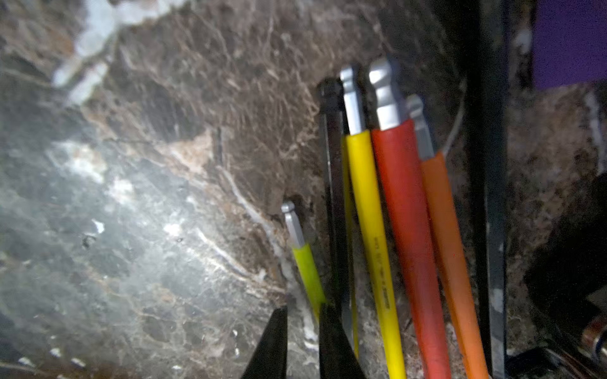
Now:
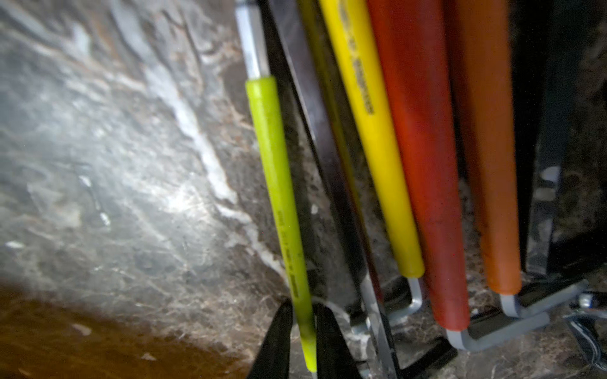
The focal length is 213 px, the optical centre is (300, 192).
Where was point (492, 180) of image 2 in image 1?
[465, 331]
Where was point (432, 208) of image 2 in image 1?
[432, 348]
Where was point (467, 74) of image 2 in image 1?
[449, 286]
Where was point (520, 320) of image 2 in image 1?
out of view
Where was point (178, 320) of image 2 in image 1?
out of view
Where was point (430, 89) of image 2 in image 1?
[431, 299]
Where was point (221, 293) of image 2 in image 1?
out of view
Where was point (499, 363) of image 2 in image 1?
out of view
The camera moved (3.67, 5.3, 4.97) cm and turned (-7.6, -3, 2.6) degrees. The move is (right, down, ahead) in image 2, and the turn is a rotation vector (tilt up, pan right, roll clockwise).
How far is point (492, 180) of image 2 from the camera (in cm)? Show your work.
Match in image 1: (465, 331)
Lens distortion: small, but non-square pixels can throw off triangulation
Depth ≈ 6.7 cm
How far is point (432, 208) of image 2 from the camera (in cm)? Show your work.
Match in image 1: (432, 348)
Lens distortion: small, but non-square pixels can throw off triangulation
Depth ≈ 6.6 cm
